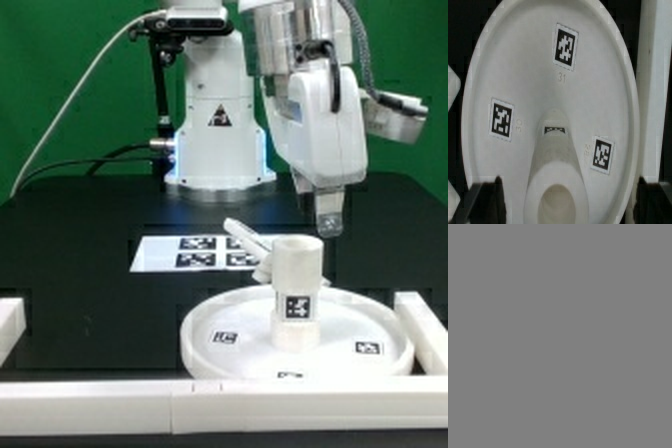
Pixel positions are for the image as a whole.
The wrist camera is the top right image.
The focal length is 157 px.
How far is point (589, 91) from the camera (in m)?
0.189
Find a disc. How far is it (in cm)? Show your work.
Position in the image: (548, 80)
Opposite edges: (462, 111), (637, 111)
Size in the image = 637 - 462 = 175 px
Real size ~ 19.4 cm
Depth = focal length * real size / size in the image = 157 * 19.4 / 175 = 17.4 cm
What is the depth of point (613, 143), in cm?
19.9
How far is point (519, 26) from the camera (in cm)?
17.4
